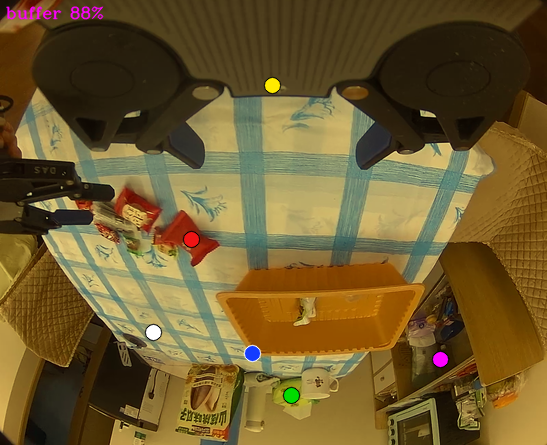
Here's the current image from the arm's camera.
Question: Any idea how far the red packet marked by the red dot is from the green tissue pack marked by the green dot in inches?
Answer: 26.2

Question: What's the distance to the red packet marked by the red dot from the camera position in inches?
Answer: 12.5

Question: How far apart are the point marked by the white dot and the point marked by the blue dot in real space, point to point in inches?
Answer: 13.3

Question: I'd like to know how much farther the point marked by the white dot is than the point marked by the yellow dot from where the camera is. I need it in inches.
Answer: 21.4

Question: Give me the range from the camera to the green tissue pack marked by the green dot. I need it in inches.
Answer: 27.4

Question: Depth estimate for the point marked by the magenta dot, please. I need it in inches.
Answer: 41.4

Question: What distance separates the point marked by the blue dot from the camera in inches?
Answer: 17.5

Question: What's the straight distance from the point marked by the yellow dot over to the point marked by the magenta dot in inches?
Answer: 60.0

